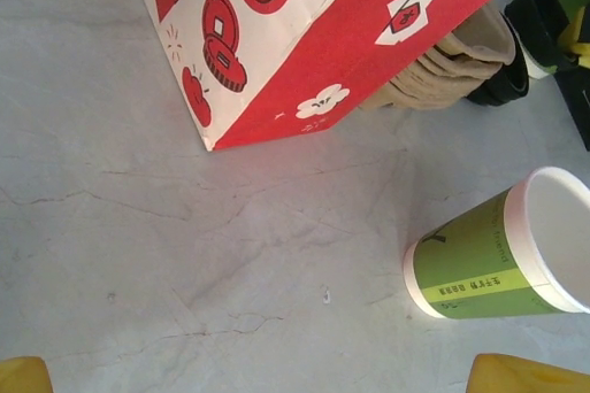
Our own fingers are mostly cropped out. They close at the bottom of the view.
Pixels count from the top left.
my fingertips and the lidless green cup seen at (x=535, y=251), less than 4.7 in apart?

No.

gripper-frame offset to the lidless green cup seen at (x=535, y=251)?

5.7 in right, 1.9 in down, 5.2 in forward.

